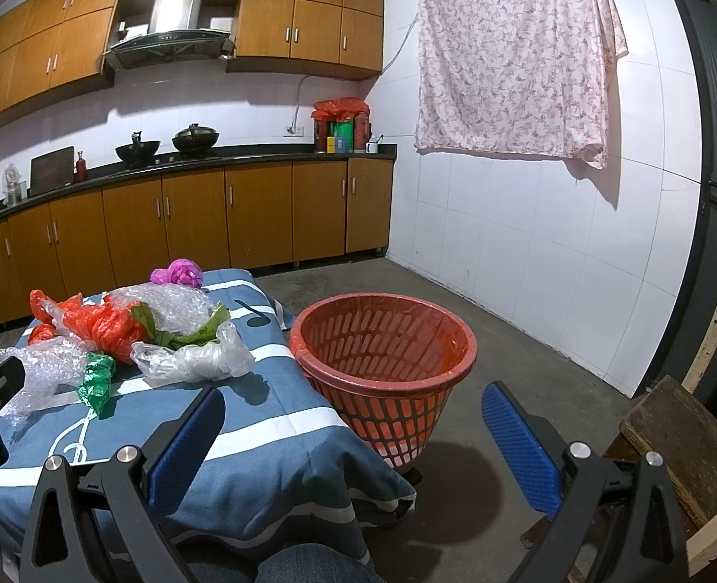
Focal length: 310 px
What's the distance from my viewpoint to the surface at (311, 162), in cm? ~181.6cm
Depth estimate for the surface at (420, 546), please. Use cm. ~52.1cm
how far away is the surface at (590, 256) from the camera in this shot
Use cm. ~104.5cm
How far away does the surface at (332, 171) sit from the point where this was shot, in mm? ~1905mm
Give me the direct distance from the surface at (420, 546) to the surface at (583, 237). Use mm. ~1279mm
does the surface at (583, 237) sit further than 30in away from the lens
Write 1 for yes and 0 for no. 1
